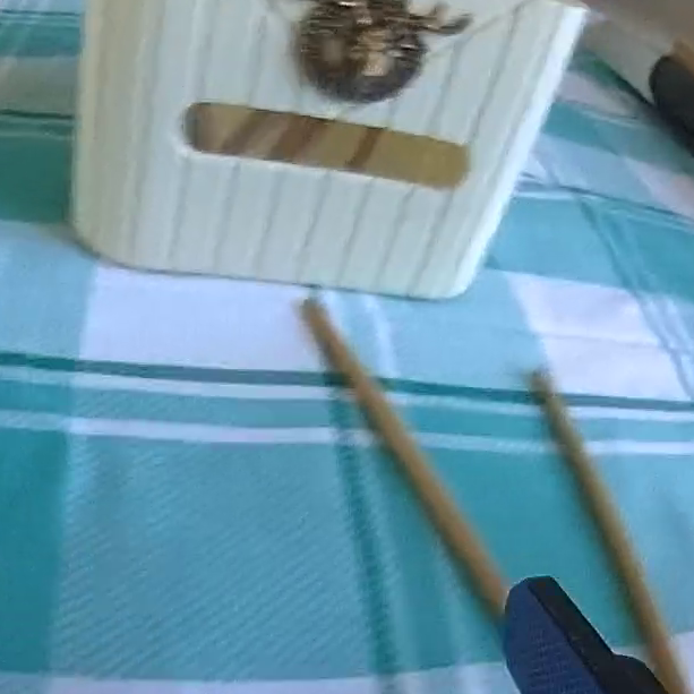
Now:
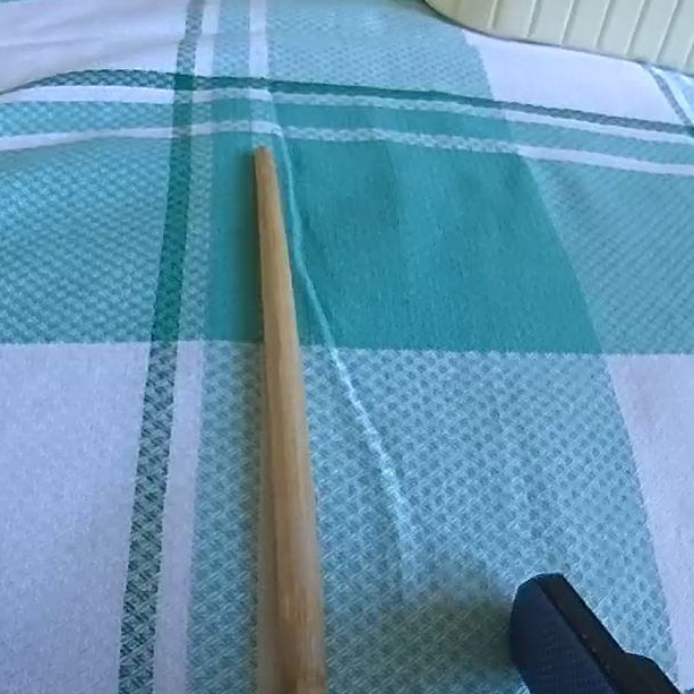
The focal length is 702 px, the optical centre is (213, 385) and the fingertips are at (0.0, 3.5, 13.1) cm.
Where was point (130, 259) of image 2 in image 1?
out of view
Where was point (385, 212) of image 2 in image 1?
out of view
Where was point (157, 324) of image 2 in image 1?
out of view
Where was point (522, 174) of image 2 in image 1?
[57, 458]
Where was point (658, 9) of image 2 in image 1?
[328, 229]
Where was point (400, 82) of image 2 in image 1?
out of view
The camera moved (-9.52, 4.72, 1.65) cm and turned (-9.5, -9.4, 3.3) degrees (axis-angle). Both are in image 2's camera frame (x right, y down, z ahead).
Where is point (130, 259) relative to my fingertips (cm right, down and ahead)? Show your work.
Same point in image 1: out of view, so can't triangulate
Estimated depth ~ 15.3 cm
Right of the camera = (x - centre x) * depth / focal length = (130 - 213) * 15.3 / 702 = -1.8 cm
Down from the camera = (y - centre y) * depth / focal length = (259 - 385) * 15.3 / 702 = -2.7 cm
Offset = (right, down, depth) - fingertips = (-1.8, -2.7, 15.3) - (0.0, 3.5, 13.1) = (-1.8, -6.2, 2.2) cm
Between the fingers? no
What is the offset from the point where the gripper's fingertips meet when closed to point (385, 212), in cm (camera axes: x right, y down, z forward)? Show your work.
Same point in image 1: out of view, so can't triangulate
Estimated depth ~ 16.1 cm
Right of the camera ~ 4.1 cm
Down from the camera ~ -4.2 cm
Offset = (right, down, depth) - fingertips = (4.1, -4.2, 16.1) - (0.0, 3.5, 13.1) = (4.1, -7.7, 3.0) cm
Between the fingers? no
